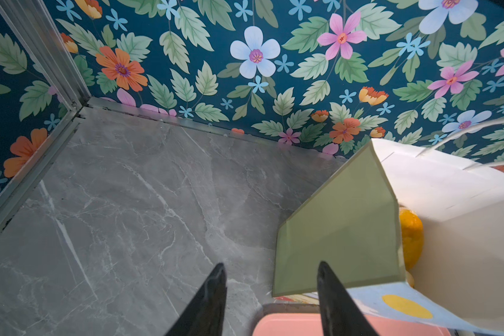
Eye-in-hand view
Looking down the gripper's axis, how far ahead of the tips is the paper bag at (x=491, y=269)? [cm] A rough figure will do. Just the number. 9
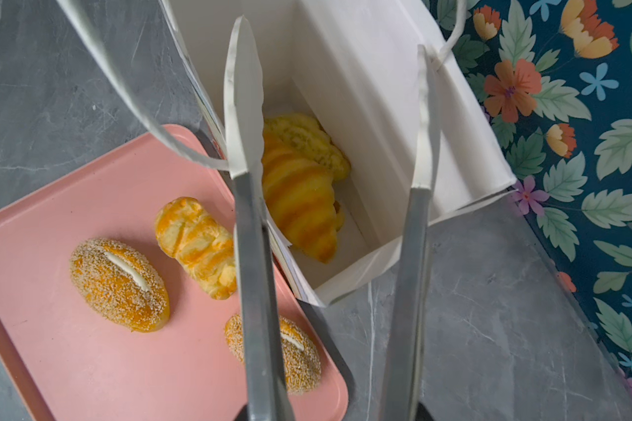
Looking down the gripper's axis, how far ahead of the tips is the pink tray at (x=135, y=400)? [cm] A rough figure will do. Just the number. 18
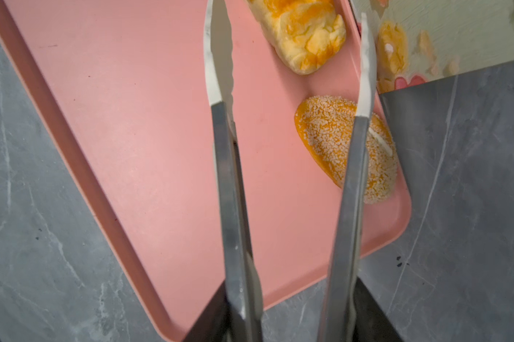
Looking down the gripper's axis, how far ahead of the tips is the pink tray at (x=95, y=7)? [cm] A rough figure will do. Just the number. 17
